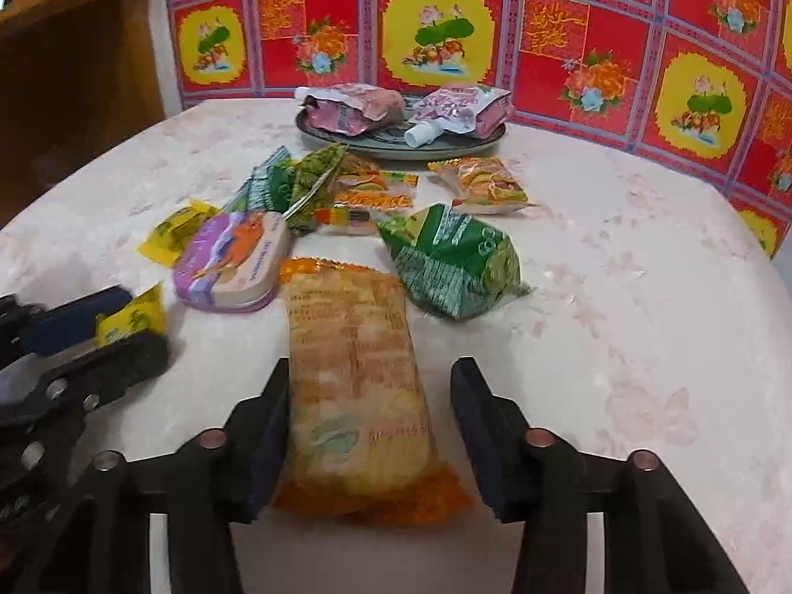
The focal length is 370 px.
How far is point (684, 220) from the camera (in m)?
0.207
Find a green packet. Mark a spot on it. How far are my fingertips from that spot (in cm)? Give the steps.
Where the fingertips would meet: pixel (382, 372), depth ≈ 12.9 cm
Green packet: pixel (457, 264), depth ≈ 12.9 cm
Ahead = object depth − fingertip depth = 12.9 − 12.9 = 0.0 cm
Right of the fingertips ≈ 2.6 cm
Down from the fingertips ≈ -3.8 cm
Distance = √(ahead² + right² + down²) = √(0.0² + 2.6² + (-3.8)²) = 4.6 cm
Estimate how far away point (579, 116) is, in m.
0.318
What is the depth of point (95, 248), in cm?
18.3
